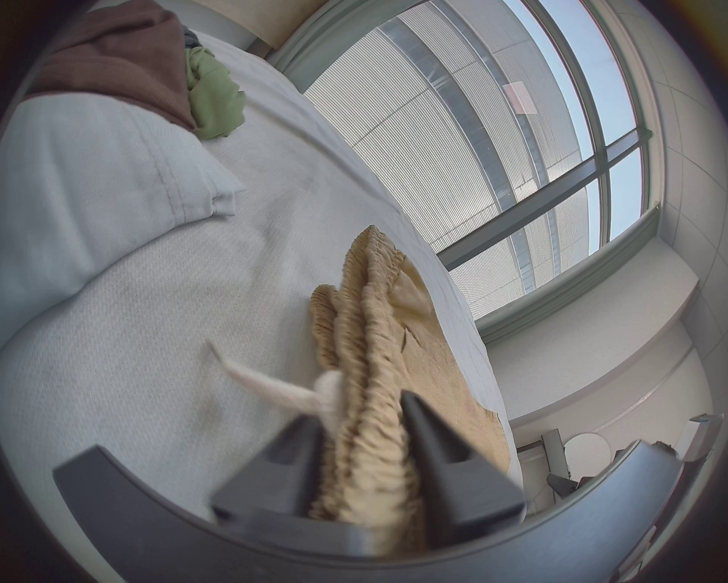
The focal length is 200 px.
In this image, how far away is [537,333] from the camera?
1.474 meters

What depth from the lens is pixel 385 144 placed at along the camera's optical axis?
0.907m

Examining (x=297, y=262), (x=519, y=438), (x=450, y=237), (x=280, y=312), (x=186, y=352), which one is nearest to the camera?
(x=186, y=352)

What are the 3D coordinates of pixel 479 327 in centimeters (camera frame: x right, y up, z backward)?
(102.3, -30.8, -157.4)

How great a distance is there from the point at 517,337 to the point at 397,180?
69.94 inches

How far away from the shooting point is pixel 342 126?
80.4 cm

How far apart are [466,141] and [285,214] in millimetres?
1197

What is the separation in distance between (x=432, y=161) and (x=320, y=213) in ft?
3.602

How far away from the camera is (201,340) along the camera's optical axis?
6.8 cm

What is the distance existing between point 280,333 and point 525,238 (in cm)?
171.6

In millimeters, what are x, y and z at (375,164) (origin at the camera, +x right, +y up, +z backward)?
(61, 705, -963)

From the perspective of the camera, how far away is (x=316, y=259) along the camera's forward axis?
0.161 meters

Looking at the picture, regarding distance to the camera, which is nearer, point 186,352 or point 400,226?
point 186,352

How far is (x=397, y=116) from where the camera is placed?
0.801m

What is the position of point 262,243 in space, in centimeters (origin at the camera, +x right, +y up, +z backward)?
(-6.8, 3.3, -12.1)

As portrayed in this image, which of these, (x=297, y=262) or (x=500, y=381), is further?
(x=500, y=381)

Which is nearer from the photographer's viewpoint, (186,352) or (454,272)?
(186,352)

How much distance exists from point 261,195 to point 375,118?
1079 millimetres

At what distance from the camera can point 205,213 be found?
3.37 inches

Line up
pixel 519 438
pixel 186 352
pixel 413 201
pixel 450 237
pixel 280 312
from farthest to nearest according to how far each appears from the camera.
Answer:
pixel 519 438
pixel 450 237
pixel 413 201
pixel 280 312
pixel 186 352

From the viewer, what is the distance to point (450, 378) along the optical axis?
0.640 feet

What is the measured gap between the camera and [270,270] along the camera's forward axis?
0.117 meters

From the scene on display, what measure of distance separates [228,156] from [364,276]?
0.162 m
